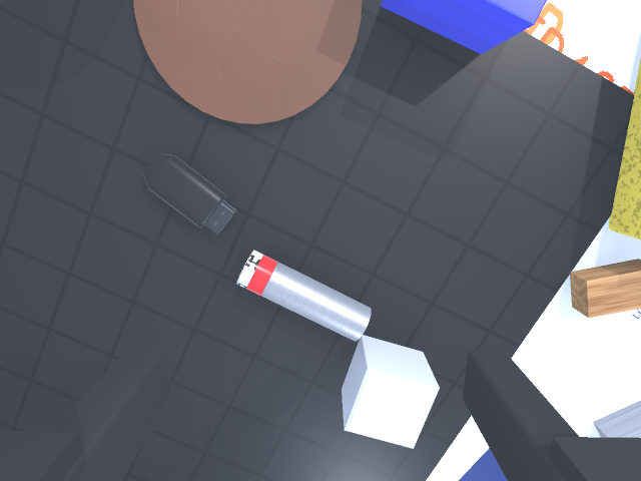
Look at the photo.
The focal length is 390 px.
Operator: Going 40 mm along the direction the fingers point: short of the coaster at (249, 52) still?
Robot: yes
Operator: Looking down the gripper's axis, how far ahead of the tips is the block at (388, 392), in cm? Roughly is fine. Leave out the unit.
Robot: 6
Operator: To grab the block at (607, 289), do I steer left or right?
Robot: right
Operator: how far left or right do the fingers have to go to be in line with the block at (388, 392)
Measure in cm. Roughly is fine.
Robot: right by 3
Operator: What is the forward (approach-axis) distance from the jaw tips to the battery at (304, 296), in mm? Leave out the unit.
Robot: 74
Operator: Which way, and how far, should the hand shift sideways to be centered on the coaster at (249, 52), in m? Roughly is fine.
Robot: left by 0.03
